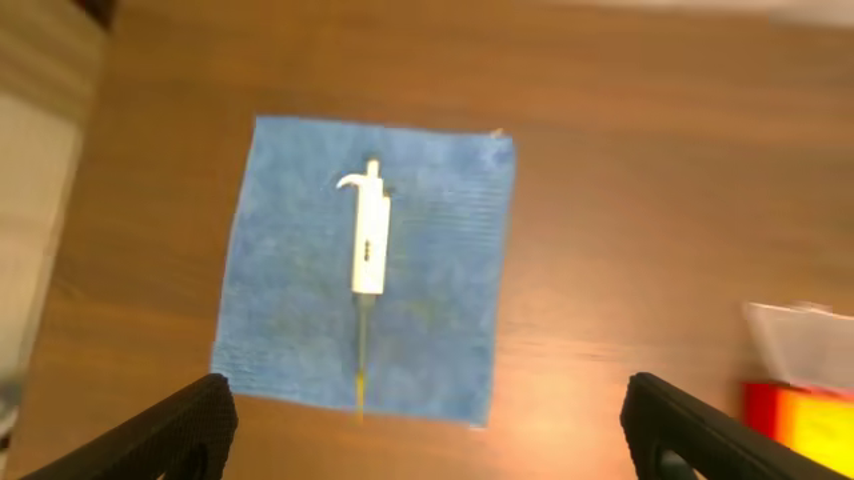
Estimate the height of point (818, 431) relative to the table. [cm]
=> It's 5.6 cm up.
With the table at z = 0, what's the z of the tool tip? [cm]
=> The drop is 35.5 cm.
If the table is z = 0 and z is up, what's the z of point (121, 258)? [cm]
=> Its height is 0.0 cm.
